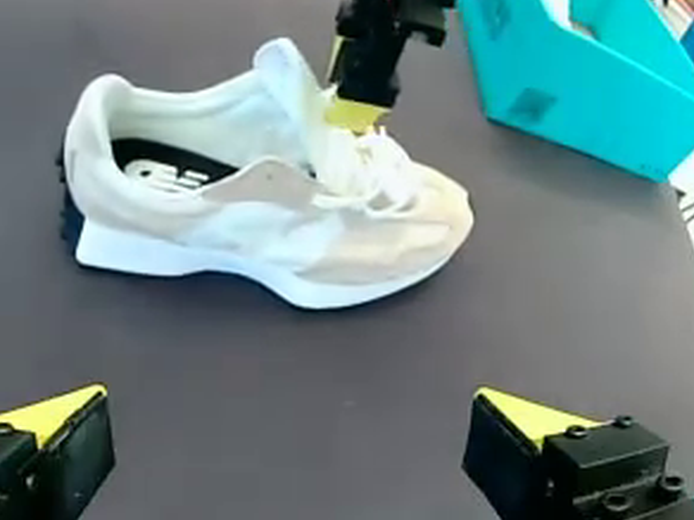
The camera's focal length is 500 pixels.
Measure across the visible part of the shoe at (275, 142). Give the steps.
Physical size ~ 14.5 cm
Endpoints: (250, 278), (294, 47)
Size in the image = sqrt((294 - 250)**2 + (278 - 47)**2) = 235 px
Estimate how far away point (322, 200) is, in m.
0.28
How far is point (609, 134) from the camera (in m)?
0.49
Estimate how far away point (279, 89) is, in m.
0.29
